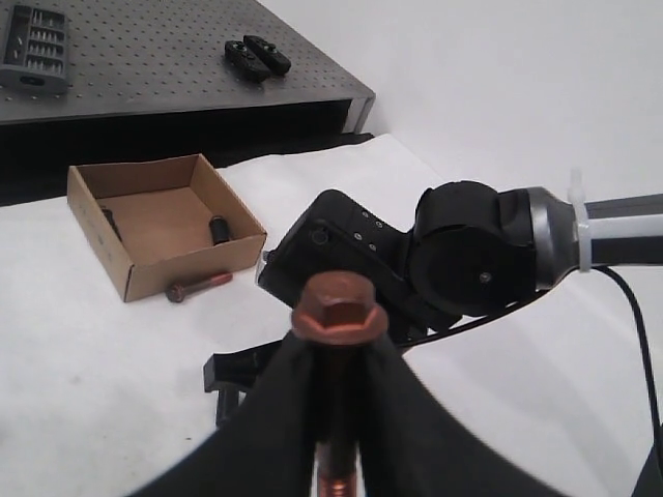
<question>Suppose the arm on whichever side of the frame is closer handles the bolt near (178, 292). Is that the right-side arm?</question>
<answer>no</answer>
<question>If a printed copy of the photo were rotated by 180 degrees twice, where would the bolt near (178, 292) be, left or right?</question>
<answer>left</answer>
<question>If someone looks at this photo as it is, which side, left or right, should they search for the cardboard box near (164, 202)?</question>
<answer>left</answer>
